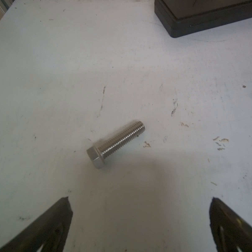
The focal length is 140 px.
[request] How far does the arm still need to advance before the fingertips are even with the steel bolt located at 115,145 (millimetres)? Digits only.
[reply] 61
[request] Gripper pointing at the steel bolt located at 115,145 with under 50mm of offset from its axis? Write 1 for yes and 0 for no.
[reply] 1
